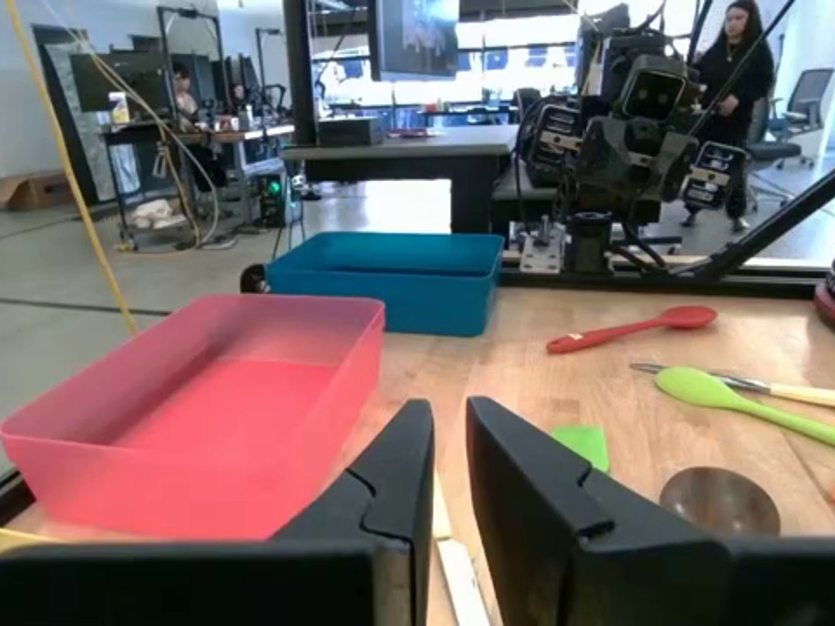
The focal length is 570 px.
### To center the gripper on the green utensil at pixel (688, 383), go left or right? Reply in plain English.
Compared with the jaws, the green utensil at pixel (688, 383) is off to the right.

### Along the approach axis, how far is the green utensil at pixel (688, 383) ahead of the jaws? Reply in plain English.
Ignoring sideways offset, the green utensil at pixel (688, 383) is ahead of the fingertips along the gripper's axis by 32.4 cm.

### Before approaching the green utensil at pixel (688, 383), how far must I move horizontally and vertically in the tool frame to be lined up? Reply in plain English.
To center the green utensil at pixel (688, 383) on the tool axis, the gripper moves 23.7 cm right and 15.4 cm down.

